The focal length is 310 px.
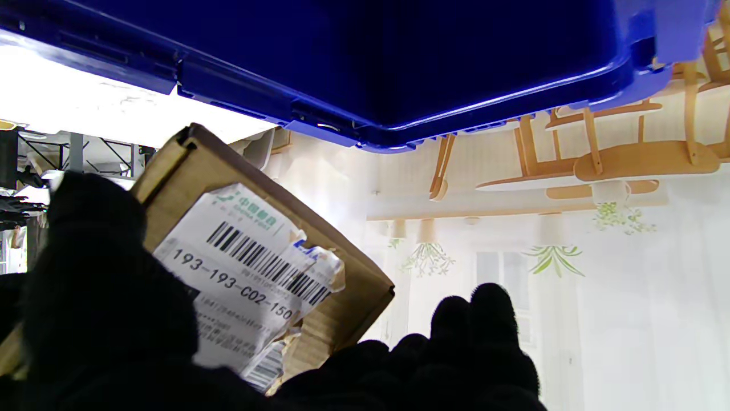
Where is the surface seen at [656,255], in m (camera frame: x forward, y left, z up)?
(0.438, -0.425, -0.053)

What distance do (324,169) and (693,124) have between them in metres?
0.62

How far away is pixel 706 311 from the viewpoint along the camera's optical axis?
1.316 ft

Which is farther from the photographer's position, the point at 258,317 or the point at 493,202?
the point at 493,202

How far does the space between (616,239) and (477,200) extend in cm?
21.5

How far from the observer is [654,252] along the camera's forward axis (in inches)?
17.32

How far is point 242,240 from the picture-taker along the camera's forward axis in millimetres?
103

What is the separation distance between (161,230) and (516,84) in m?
0.22

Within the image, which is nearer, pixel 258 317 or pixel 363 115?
pixel 258 317

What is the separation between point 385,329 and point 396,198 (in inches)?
10.41

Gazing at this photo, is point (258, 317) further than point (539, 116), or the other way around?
point (539, 116)

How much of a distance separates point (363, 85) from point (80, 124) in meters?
0.69

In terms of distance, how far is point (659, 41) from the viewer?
122 millimetres

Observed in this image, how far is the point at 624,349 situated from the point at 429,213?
35.6 cm

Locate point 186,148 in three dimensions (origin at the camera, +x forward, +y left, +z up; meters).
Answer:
(0.088, 0.049, 0.020)

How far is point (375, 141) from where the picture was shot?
10.58 inches

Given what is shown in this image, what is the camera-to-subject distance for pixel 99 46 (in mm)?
138

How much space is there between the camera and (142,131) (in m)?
0.66

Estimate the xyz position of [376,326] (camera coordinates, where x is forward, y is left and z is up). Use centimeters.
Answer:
(60.4, -3.6, -20.9)

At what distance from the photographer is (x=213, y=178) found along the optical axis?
0.304 ft

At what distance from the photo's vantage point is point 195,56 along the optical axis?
0.16 m

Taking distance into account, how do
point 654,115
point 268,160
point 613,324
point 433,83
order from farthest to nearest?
point 268,160 → point 654,115 → point 613,324 → point 433,83

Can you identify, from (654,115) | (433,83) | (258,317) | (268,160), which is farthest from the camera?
(268,160)
